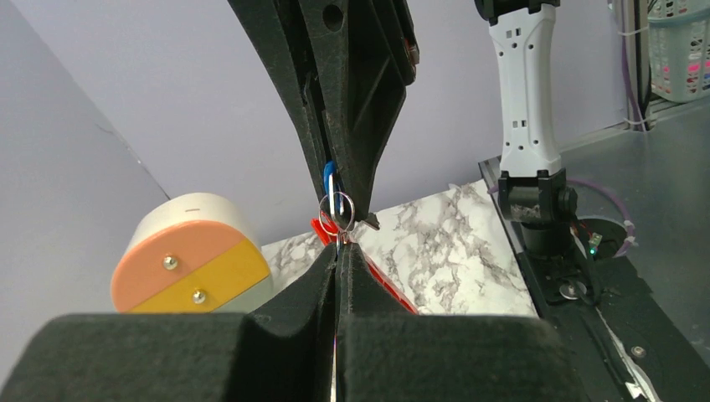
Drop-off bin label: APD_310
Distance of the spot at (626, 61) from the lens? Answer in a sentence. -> Looking through the camera, the spot at (626, 61) is about 63 centimeters away.
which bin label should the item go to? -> It should go to the bin labelled APD_310.
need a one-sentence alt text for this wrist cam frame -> Dark gripper jaws in front of a marble-patterned surface, with a white and black robot arm standing to the right.
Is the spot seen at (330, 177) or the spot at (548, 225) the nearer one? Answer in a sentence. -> Between the spot seen at (330, 177) and the spot at (548, 225), the one closer to the camera is the spot seen at (330, 177).
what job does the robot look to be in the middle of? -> Handling a small item on metal rings
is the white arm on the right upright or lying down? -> Upright
